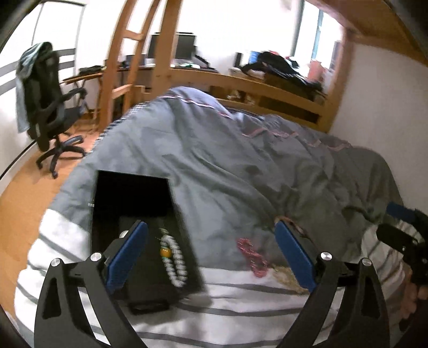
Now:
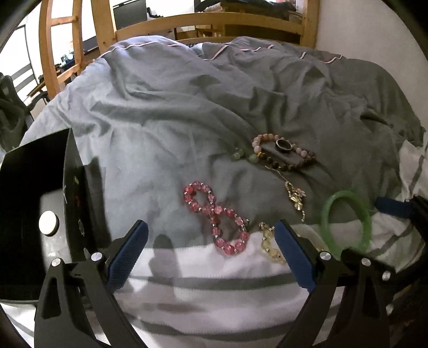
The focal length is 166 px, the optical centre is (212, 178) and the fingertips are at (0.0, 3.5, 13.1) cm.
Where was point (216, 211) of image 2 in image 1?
[254, 255]
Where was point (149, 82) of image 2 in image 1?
[214, 156]
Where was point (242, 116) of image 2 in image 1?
[271, 202]
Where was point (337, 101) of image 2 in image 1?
[329, 201]
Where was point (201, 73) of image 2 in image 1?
[251, 163]
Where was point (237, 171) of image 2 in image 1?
[265, 236]
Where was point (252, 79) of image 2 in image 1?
[280, 172]
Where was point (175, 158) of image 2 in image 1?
[234, 221]
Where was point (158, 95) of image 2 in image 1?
[222, 172]
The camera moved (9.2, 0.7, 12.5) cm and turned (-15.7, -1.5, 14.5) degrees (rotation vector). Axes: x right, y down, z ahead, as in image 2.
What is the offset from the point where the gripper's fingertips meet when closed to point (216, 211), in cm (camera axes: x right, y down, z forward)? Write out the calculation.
In image 1: (254, 255)
Lens distortion: too large to triangulate
Depth by eye ≈ 13.5 cm
Right of the camera = (x − centre x) × depth ÷ focal length = (216 − 212) × 13.5 ÷ 166 = 0.3 cm
Down from the camera = (y − centre y) × depth ÷ focal length = (211 − 178) × 13.5 ÷ 166 = 2.7 cm
From the fingertips = (right, down, depth) − fingertips = (0.3, 2.7, 13.5) − (0.0, 3.5, 13.1) = (0.3, -0.8, 0.4) cm
Between the fingers? maybe
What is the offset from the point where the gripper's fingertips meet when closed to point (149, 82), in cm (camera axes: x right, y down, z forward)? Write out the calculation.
In image 1: (214, 156)
Lens distortion: too large to triangulate
Depth by eye ≈ 22.3 cm
Right of the camera ≈ -10.3 cm
Down from the camera ≈ -15.6 cm
From the fingertips = (right, down, depth) − fingertips = (-10.3, -15.6, 22.3) − (0.0, 3.5, 13.1) = (-10.3, -19.1, 9.2) cm
Between the fingers? no
